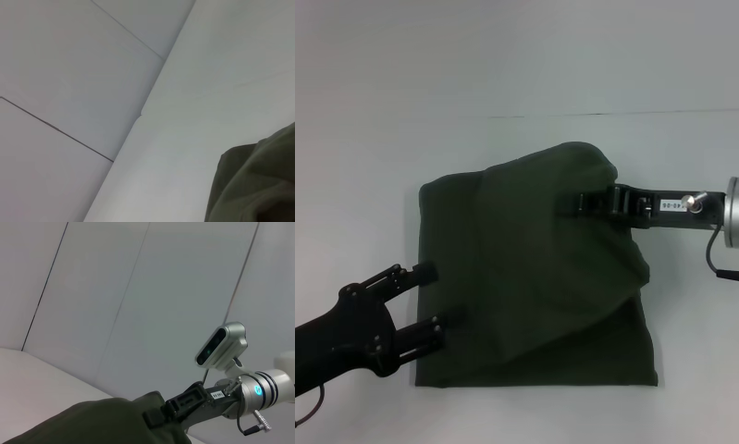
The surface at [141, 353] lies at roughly 98.7 cm from the camera.
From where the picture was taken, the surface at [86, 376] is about 107.8 cm away.
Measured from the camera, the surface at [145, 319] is 99.9 cm away.
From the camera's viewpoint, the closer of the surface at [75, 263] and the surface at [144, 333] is the surface at [144, 333].
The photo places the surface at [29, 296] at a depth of 118.7 cm.
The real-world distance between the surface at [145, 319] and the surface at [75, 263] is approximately 42.3 cm.
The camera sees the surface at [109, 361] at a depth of 104.2 cm.
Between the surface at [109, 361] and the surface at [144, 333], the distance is 17.5 cm.
